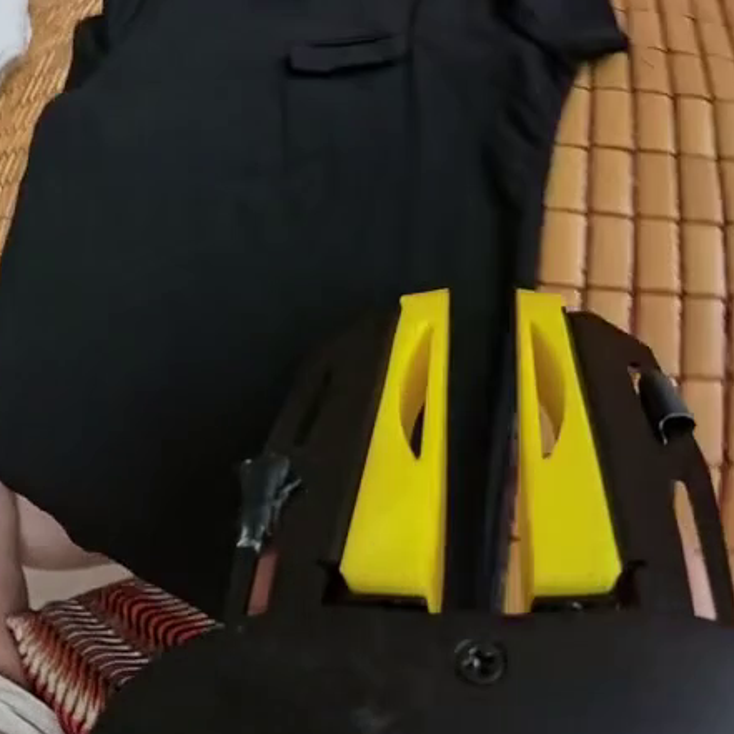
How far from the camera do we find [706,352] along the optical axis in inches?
7.18

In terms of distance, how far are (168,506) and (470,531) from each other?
0.611ft

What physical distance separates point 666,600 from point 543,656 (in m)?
0.020

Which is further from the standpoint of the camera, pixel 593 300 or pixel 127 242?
pixel 127 242

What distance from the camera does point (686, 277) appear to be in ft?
0.621

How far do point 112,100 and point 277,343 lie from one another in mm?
319

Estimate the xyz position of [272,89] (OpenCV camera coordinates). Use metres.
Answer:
(-0.079, -0.196, 0.303)

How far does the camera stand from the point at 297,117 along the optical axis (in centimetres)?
28.8

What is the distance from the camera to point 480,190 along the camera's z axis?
0.233 meters

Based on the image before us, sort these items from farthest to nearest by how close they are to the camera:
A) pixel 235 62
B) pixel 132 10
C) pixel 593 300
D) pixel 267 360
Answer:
pixel 132 10 > pixel 235 62 > pixel 267 360 > pixel 593 300

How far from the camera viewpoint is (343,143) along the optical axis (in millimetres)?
270

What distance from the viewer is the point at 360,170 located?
0.862 ft

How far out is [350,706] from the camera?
47mm

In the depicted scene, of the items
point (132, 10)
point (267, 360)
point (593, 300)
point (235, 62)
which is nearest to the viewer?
point (593, 300)

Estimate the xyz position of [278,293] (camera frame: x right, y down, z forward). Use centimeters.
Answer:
(-5.2, -4.1, 26.9)

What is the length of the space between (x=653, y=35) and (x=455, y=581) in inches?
13.56

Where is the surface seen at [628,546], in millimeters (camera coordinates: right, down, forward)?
(36, 27, 58)

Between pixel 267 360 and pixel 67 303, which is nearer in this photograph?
pixel 267 360

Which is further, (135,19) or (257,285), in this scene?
(135,19)

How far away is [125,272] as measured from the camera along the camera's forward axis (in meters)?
0.322

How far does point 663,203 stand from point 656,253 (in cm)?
3.0

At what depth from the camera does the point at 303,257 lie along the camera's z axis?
0.874ft

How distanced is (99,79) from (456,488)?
490 mm
